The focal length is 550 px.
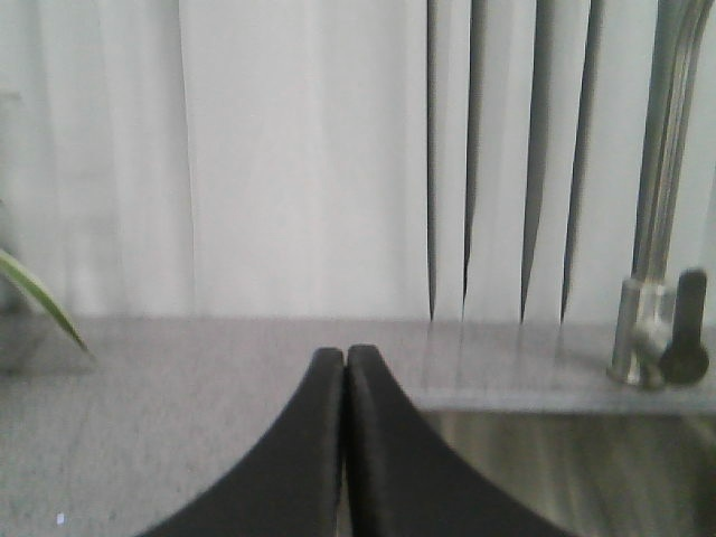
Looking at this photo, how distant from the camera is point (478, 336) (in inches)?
24.19

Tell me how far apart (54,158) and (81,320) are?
18.6 centimetres

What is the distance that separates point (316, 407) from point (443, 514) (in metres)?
0.032

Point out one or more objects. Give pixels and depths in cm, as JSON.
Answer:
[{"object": "grey counter", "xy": [168, 379], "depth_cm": 50.1}, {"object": "blinds", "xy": [301, 157], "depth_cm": 61.9}]

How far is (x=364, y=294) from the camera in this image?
654 mm

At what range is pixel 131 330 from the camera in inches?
24.04

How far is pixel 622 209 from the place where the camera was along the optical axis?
0.626 metres

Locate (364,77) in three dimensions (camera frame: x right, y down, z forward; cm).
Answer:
(2.5, -18.4, 60.2)

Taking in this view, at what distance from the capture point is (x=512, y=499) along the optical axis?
2.59 inches

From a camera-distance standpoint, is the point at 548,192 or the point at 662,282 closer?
the point at 662,282

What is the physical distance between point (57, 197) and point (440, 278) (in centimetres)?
44.9

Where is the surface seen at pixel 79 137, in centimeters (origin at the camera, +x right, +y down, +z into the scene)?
(-28.9, -12.1, 61.7)

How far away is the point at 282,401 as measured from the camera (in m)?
0.471

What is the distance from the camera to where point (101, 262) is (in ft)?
2.127

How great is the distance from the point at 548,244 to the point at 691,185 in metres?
0.163

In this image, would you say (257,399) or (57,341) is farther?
(57,341)

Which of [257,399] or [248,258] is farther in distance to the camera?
[248,258]

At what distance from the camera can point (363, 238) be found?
639mm
